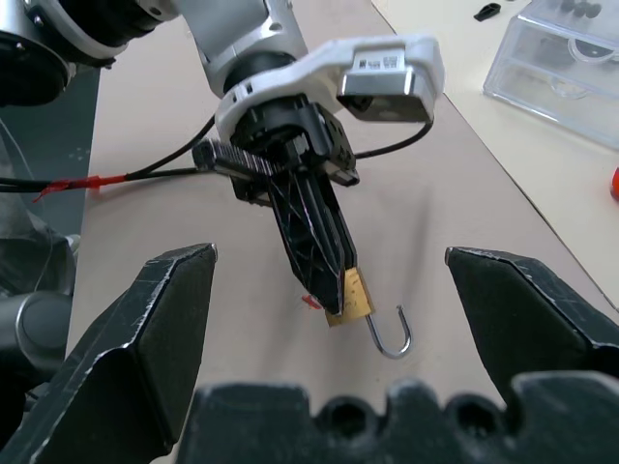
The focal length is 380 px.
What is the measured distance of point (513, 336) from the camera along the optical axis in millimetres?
76

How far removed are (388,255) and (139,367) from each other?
248 mm

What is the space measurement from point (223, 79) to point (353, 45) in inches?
3.05

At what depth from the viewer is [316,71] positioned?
0.172 meters

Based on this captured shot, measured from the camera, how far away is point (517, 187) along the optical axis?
13.51 inches

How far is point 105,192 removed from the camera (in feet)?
1.105

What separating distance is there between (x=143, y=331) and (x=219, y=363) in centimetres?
19.6

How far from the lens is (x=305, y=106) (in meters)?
0.176

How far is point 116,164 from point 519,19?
416 millimetres

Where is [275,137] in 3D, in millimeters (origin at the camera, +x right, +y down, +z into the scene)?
(-15, -44, 179)

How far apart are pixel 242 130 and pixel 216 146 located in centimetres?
3.5

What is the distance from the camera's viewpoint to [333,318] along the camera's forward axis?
0.172 m

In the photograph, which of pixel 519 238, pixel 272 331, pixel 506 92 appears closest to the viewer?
pixel 272 331

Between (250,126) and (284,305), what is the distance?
5.20 inches

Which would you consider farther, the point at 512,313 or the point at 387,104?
the point at 387,104

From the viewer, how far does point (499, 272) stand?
0.264 feet

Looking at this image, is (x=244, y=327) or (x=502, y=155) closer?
(x=244, y=327)

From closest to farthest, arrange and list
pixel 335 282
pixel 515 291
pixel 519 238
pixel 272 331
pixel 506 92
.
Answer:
1. pixel 515 291
2. pixel 335 282
3. pixel 272 331
4. pixel 519 238
5. pixel 506 92

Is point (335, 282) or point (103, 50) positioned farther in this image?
point (103, 50)

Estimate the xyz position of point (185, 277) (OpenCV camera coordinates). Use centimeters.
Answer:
(-2.5, 0.9, 7.8)

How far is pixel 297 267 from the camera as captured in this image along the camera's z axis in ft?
0.577

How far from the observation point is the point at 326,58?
0.171 m

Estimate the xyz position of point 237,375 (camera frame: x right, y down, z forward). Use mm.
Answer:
(-43, 89, 238)
